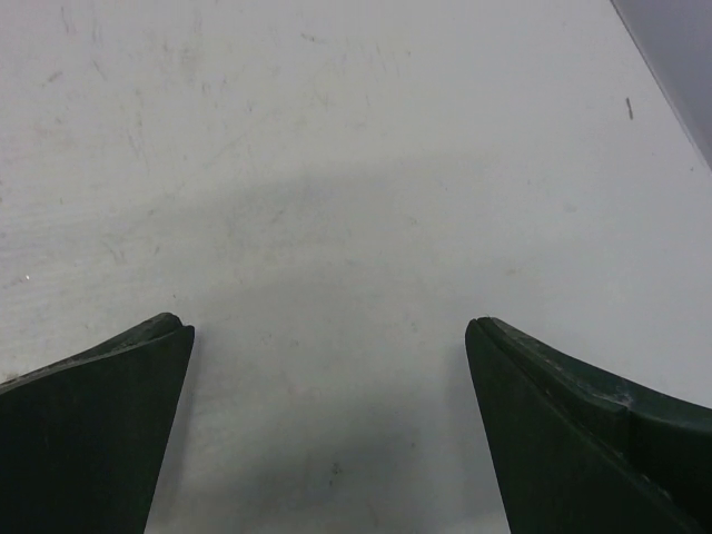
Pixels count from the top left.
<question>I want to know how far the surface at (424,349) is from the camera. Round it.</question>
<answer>7 in</answer>
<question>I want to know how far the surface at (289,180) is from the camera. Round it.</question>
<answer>8 in</answer>
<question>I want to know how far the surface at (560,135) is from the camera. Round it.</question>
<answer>9 in</answer>
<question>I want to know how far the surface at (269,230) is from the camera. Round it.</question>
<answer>7 in</answer>
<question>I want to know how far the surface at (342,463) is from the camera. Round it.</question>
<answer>6 in</answer>
